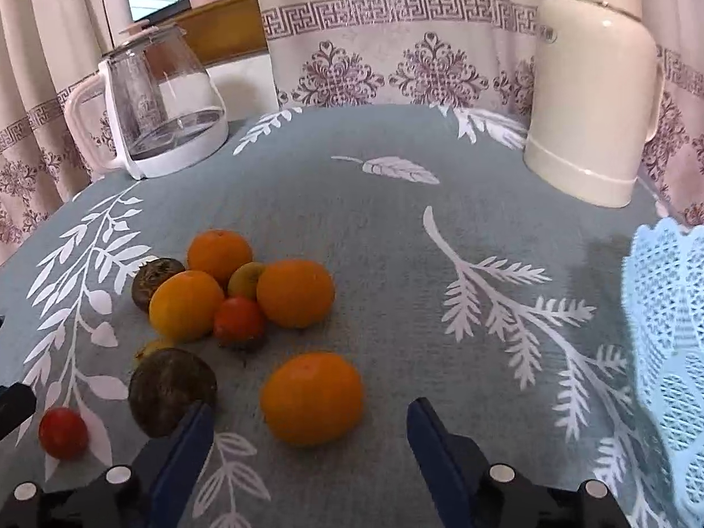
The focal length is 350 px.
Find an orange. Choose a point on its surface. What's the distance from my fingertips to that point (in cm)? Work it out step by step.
Where the fingertips would meet: pixel (313, 410), depth ≈ 12.9 cm
Orange: pixel (311, 401), depth ≈ 12.7 cm
Ahead = object depth - fingertip depth = 12.7 - 12.9 = -0.2 cm
Right of the fingertips ≈ -0.1 cm
Down from the fingertips ≈ -0.4 cm
Total distance = √(ahead² + right² + down²) = √((-0.2)² + (-0.1)² + (-0.4)²) = 0.5 cm
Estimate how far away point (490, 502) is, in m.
0.062
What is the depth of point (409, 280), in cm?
19.4
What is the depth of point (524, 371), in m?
0.142
